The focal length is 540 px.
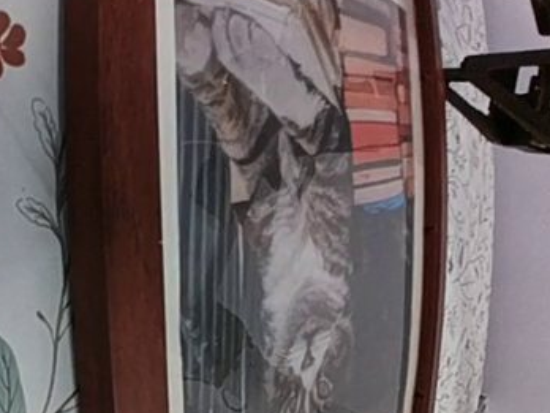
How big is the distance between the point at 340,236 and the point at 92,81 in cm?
17.5

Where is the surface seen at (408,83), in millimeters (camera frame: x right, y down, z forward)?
(97, -88, 374)

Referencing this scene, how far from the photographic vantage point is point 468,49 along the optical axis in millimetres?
589

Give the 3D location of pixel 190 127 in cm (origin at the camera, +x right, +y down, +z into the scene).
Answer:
(-2.8, -2.7, 18.1)

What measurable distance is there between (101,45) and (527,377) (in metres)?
0.825

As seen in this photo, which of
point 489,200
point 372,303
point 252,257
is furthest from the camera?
point 489,200

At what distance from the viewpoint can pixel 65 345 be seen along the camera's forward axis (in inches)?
5.45

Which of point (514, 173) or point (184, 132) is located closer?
point (184, 132)

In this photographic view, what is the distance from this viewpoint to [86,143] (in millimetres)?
134

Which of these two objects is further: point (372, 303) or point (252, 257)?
point (372, 303)

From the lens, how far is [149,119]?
14.7 cm

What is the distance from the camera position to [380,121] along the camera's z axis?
0.327 meters

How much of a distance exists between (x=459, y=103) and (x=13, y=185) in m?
0.373

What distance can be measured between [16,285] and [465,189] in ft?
1.659

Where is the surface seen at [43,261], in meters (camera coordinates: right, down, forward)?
(-0.061, 0.014, 0.133)

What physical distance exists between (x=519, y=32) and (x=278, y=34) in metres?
0.636

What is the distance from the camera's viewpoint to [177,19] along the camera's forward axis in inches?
6.92

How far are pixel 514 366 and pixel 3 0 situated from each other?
840 millimetres

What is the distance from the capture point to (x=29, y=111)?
0.422 ft

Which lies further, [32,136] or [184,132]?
[184,132]

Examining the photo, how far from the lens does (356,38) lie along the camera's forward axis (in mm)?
301

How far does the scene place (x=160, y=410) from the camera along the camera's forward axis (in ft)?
0.496

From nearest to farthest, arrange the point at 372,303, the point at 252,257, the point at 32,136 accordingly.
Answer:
1. the point at 32,136
2. the point at 252,257
3. the point at 372,303
